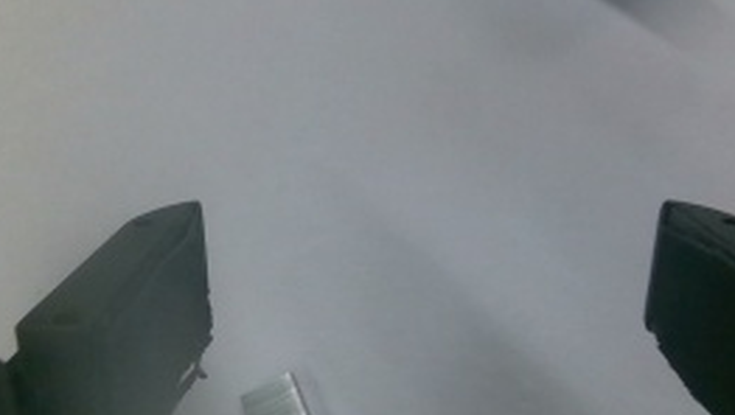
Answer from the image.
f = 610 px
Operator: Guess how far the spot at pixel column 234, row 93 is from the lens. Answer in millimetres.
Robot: I'd say 191 mm.
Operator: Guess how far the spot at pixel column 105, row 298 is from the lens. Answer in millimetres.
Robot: I'd say 70 mm.
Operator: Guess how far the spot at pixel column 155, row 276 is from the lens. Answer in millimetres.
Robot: I'd say 79 mm.
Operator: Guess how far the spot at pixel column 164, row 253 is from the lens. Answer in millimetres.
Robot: I'd say 83 mm.
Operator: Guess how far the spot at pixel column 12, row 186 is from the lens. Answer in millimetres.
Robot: I'd say 178 mm.
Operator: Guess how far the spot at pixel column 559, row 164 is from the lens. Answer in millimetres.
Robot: I'd say 173 mm.
